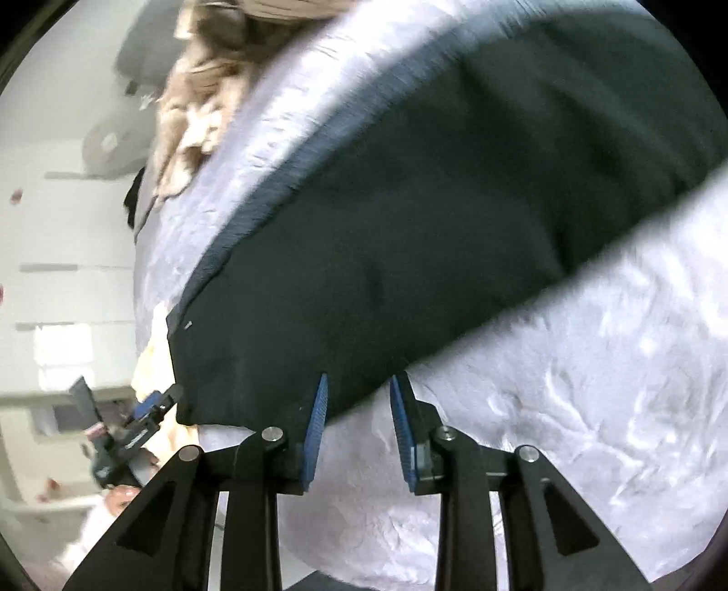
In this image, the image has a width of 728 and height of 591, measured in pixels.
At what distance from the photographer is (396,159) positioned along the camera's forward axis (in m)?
0.146

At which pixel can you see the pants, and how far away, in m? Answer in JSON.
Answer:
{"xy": [431, 218], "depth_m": 0.135}

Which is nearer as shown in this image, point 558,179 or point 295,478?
point 295,478

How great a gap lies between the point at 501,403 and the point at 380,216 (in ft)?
0.386

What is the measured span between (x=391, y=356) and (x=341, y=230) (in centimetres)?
8.3

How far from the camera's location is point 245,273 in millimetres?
233

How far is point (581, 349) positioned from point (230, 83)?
0.479 meters

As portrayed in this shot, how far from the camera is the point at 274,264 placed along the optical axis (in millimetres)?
207

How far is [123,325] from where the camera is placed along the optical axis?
1.186 m

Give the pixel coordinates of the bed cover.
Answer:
[569, 385]

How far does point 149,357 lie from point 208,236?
1.298 feet

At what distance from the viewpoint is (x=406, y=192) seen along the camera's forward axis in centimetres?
14.4

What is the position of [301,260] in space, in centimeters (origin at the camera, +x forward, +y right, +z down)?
(18.8, -4.3, -3.2)

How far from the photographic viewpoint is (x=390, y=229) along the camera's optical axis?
150mm

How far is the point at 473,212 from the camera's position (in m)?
0.121

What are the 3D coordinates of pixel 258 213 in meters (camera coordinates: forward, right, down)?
(0.223, -0.092, -0.081)

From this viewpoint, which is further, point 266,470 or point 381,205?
point 381,205

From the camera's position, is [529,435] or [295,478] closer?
[295,478]

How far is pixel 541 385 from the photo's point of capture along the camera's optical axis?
0.332ft
